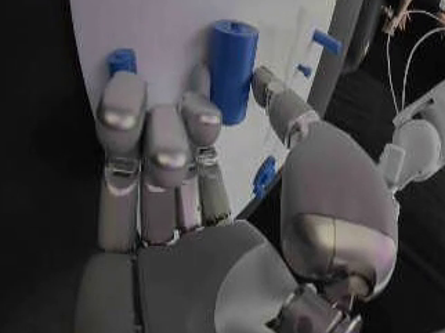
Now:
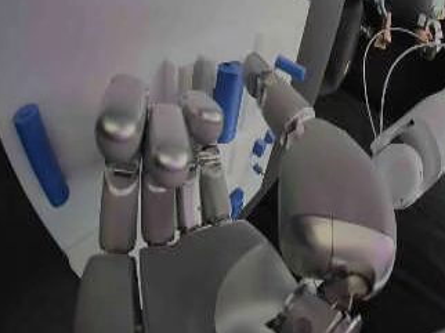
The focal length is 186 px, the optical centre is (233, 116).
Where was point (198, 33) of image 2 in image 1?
[255, 3]
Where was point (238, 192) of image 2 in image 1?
[271, 160]
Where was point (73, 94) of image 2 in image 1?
[153, 50]
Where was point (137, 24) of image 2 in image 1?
out of view
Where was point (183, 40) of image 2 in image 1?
[244, 9]
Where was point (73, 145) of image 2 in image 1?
[146, 100]
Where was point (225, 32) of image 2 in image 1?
[275, 4]
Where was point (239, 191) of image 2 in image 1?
[272, 159]
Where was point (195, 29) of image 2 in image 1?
[253, 0]
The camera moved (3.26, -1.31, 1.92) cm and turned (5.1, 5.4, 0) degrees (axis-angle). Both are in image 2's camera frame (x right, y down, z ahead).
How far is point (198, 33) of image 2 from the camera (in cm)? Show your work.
Same point in image 1: (255, 3)
Lens distortion: too large to triangulate
Estimated depth ≈ 14.0 cm
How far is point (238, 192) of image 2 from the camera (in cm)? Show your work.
Same point in image 1: (271, 160)
Lens distortion: too large to triangulate
Estimated depth ≈ 34.1 cm
